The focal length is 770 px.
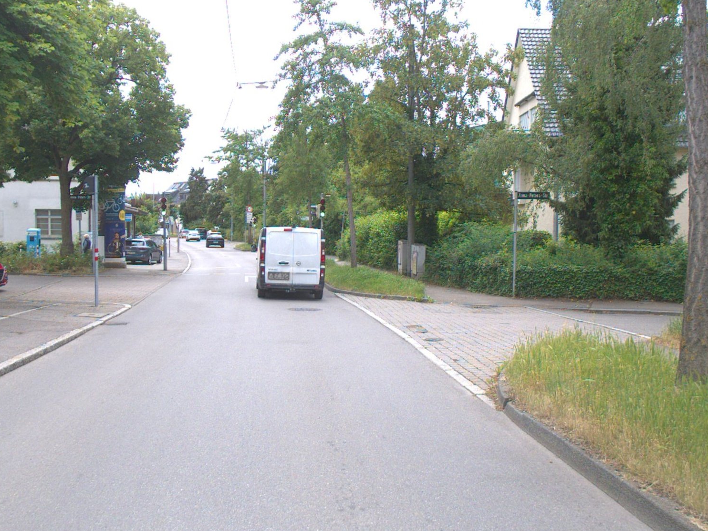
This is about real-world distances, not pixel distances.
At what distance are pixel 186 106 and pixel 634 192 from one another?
62.5 ft

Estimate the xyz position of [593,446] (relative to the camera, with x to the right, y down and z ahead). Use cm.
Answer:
(169, 122, 555)

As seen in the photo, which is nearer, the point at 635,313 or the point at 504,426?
the point at 504,426

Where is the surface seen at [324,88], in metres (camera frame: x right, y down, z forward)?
(-1.08, -6.17, 28.18)

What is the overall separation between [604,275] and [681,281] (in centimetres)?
200

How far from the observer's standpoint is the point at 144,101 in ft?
114

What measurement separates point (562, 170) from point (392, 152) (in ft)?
33.7

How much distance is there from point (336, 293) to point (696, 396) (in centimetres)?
1845

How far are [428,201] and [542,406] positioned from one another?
23901 mm

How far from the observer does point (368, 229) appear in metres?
41.4

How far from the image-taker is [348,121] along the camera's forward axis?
86.5 feet

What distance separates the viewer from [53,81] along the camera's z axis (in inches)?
772

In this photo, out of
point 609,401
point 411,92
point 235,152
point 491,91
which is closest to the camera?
point 609,401

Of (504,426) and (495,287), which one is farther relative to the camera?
(495,287)

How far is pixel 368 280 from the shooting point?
77.3 ft

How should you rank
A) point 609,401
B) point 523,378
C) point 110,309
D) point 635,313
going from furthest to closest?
point 635,313 → point 110,309 → point 523,378 → point 609,401

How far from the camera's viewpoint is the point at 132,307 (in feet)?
59.2

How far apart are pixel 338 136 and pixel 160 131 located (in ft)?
25.1

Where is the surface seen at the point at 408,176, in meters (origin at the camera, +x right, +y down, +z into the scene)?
(2.34, -3.64, 33.05)

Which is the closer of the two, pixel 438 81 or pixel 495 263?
pixel 495 263

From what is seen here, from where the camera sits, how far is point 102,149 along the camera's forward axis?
110 feet

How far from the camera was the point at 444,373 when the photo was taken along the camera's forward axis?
9.57 metres

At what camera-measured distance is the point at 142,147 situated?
3143 centimetres
